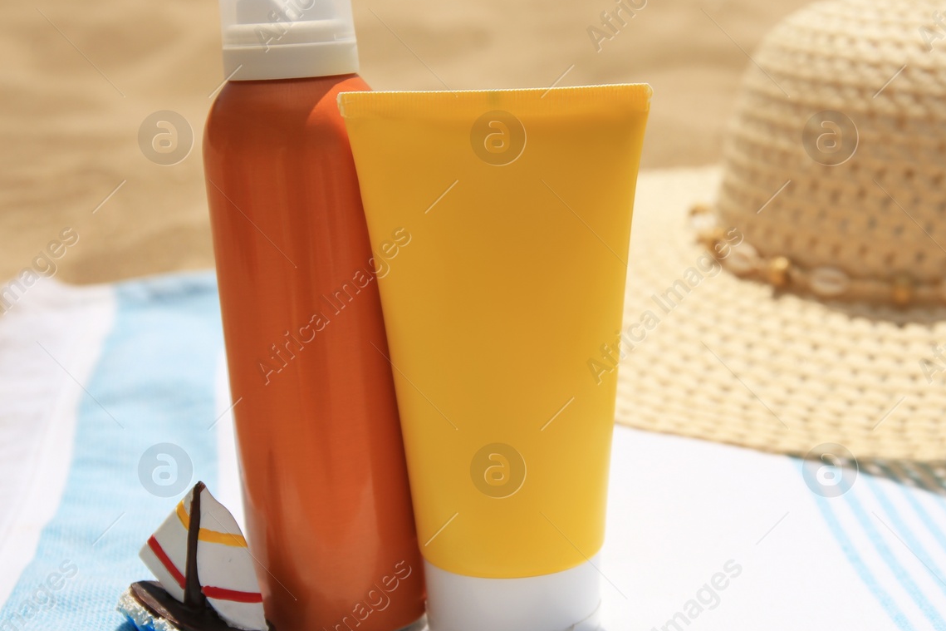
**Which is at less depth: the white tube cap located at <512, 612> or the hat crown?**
white tube cap

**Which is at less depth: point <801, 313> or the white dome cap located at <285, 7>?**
white dome cap located at <285, 7>

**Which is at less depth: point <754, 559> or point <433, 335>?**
point <433, 335>

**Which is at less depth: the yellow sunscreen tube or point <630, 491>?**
yellow sunscreen tube

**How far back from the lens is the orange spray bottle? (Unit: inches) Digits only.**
14.0

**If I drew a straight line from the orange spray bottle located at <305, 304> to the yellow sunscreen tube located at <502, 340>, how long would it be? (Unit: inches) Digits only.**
2.1

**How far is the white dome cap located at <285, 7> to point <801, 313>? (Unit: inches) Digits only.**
11.9

